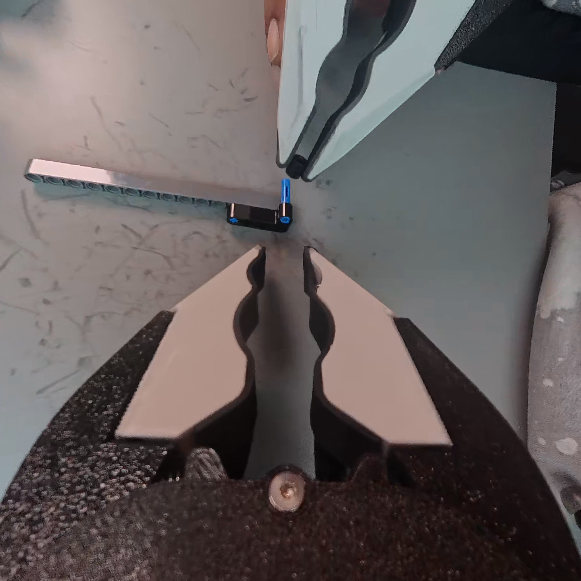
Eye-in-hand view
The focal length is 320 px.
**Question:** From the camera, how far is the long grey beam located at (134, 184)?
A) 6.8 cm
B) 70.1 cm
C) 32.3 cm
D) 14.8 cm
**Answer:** D

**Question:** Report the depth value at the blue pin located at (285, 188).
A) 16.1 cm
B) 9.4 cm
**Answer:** A

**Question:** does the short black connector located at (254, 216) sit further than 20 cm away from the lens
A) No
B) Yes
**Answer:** A

